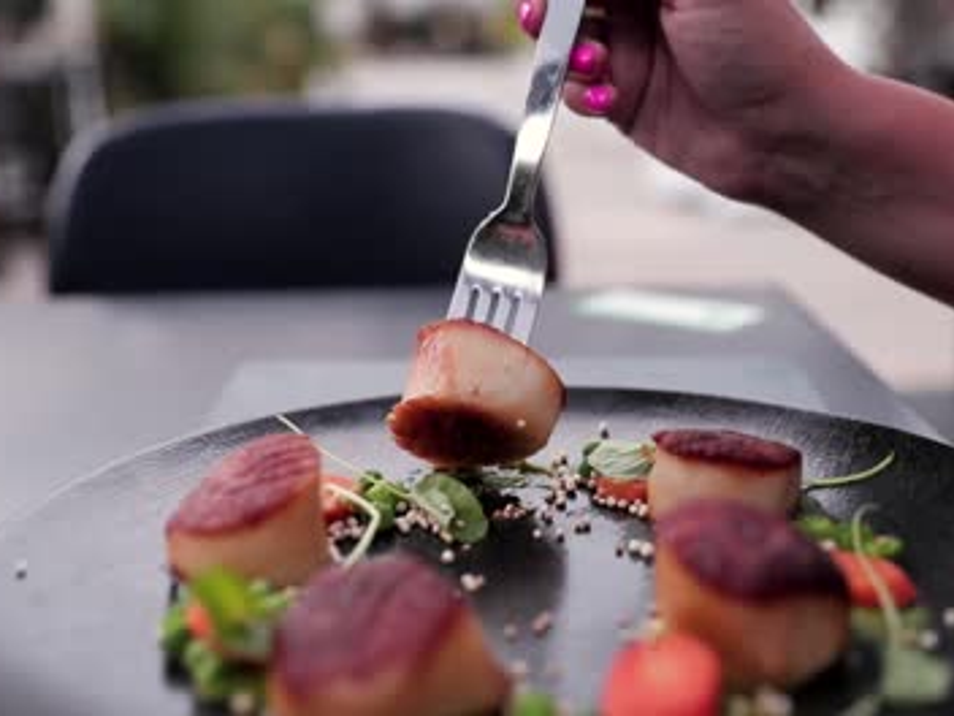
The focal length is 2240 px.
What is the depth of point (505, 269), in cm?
127.9
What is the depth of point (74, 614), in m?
1.000
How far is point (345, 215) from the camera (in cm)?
196.2
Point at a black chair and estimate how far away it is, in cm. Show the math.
Pixel: (277, 196)
Endpoints: (50, 212), (543, 202)
Size in the image = √((543 - 50)² + (212 - 202)²) = 493 px
Real size ≈ 43.0 cm
Distance from the camera = focal length · real size / size in the image = 2240 · 43.0 / 493 = 195.4 cm
